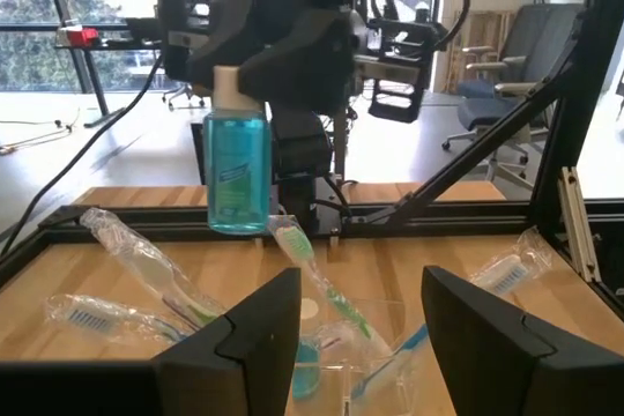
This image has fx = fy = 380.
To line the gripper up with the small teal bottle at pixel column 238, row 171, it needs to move 2 in left.
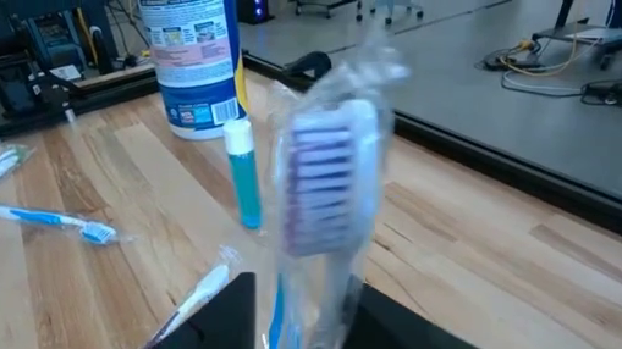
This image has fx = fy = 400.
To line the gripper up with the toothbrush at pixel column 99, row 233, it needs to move 6 in left.
